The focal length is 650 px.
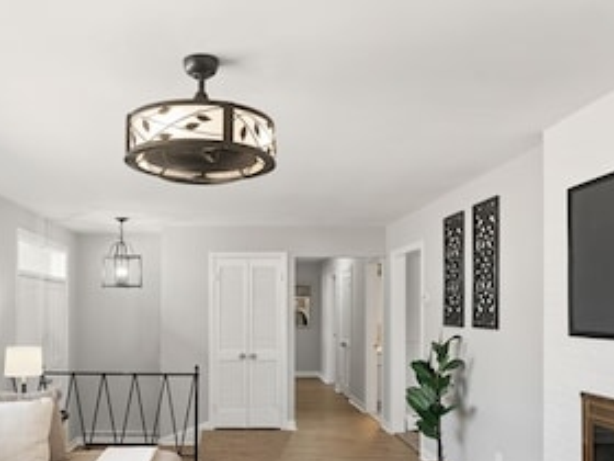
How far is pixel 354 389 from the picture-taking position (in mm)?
10154

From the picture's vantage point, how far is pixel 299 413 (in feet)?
28.8

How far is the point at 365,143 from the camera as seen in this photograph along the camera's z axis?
4138 mm

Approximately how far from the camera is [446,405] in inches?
222

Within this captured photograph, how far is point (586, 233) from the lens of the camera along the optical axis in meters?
3.52

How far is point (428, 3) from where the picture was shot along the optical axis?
2345 millimetres

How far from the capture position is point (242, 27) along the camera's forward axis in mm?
2401

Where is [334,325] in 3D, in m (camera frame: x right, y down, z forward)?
(0.43, 1.78, 12.24)

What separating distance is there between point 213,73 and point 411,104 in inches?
44.1

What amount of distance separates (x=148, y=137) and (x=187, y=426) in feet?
18.8

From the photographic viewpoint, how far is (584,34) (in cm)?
272

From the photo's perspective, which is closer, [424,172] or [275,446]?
[424,172]

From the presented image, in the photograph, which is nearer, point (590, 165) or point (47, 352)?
point (590, 165)

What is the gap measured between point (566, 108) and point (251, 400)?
198 inches

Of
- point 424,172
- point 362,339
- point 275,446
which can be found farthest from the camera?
point 362,339

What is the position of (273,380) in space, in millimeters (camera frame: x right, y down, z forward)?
(-417, 1775, 7621)

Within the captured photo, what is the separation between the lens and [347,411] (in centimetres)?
917

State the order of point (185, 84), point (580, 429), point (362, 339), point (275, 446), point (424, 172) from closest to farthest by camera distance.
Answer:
point (185, 84), point (580, 429), point (424, 172), point (275, 446), point (362, 339)

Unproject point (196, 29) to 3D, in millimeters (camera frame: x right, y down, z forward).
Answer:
(-408, -706, 2381)

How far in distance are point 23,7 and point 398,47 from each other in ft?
4.54

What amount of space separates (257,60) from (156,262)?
225 inches

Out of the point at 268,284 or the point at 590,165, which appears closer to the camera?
the point at 590,165

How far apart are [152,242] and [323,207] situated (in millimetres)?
2592
